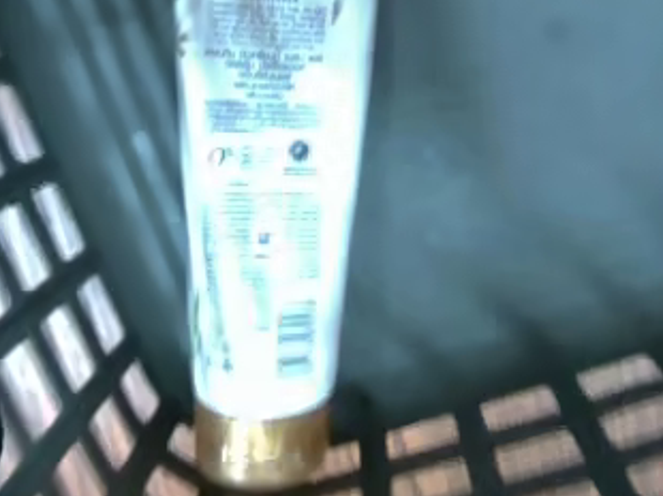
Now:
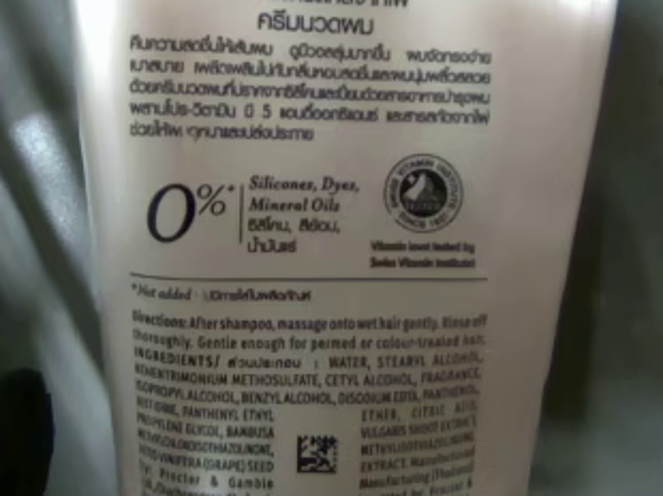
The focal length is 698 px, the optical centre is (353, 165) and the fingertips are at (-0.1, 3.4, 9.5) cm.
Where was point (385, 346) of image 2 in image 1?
[283, 204]
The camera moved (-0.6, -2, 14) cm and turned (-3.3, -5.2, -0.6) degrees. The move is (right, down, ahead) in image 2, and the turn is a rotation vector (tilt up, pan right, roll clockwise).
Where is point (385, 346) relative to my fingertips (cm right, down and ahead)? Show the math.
In image 1: (283, 204)
Lens distortion: small
Corrected for the turn = (283, 204) rotated by (3.3, 5.2, 0.6) degrees = (346, 163)
Parallax in y = 163 - 346 = -183 px
Pixels from centre = 163 - 165 = -2 px
Depth = (focal length * move down - pixels from centre * move ahead) / parallax = (698 * (-2) - (-2) * 14) / (-183) = (-1396 - (-28)) / (-183) = -1368 / (-183) = 7.5 cm
Right of the camera = (x - centre x) * depth / focal length = (385 - 353) * 7.5 / 698 = 0.3 cm
Down from the camera = (y - centre y) * depth / focal length = (346 - 165) * 7.5 / 698 = 1.9 cm
Offset = (right, down, depth) - fingertips = (0.3, 1.9, 7.5) - (-0.1, 3.4, 9.5) = (0.4, -1.5, -2.0) cm
Is that point where the fingertips would close? no
